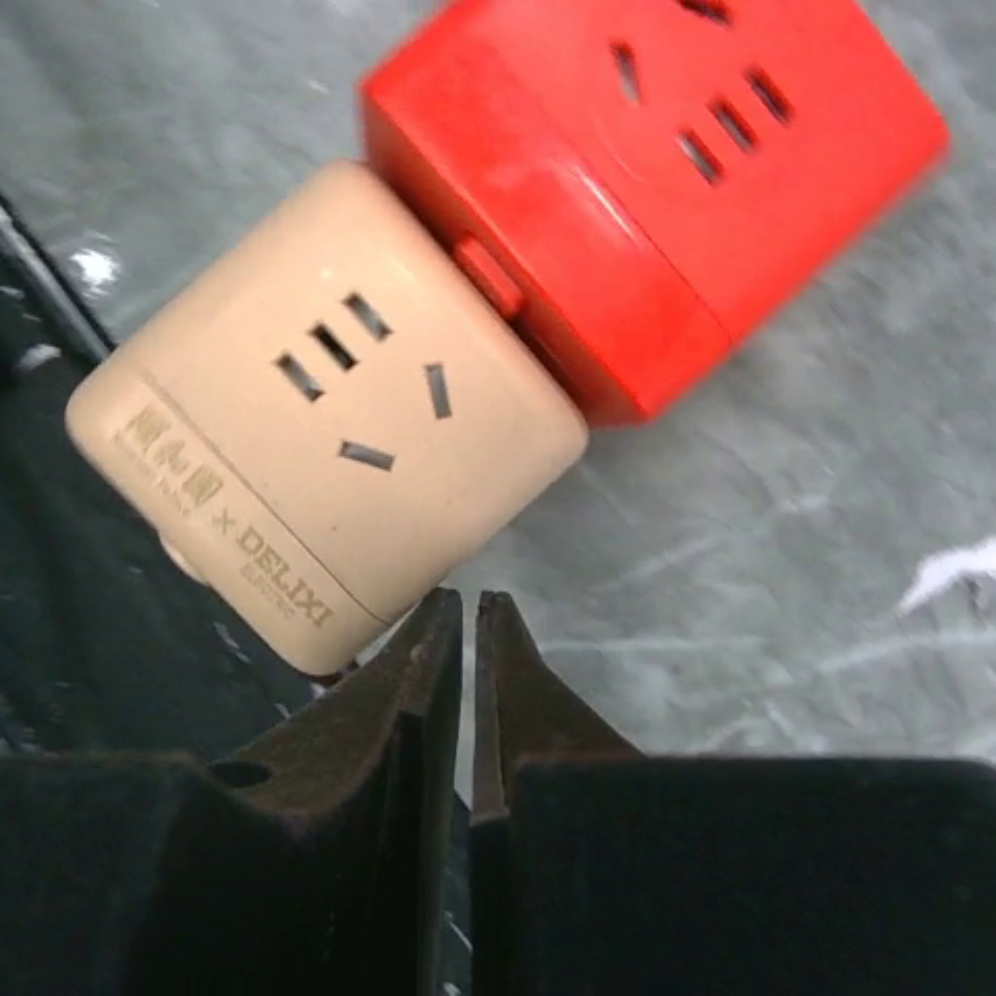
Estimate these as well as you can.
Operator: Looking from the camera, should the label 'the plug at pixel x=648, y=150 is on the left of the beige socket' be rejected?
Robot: Yes
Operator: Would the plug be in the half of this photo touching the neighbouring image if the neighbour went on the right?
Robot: Yes
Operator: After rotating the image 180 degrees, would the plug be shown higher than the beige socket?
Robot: No
